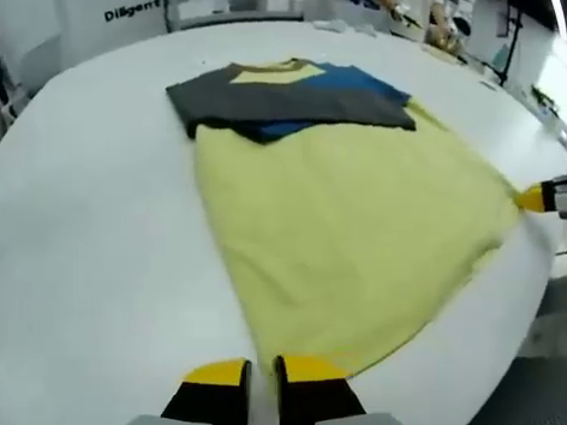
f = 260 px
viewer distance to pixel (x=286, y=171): 8.1 in
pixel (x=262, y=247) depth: 6.2 in
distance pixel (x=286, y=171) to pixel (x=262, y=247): 3.0 in
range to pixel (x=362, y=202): 7.5 in
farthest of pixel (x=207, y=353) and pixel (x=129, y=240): pixel (x=129, y=240)
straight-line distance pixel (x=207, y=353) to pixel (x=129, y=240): 3.8 in
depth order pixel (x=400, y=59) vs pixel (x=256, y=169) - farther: pixel (x=400, y=59)
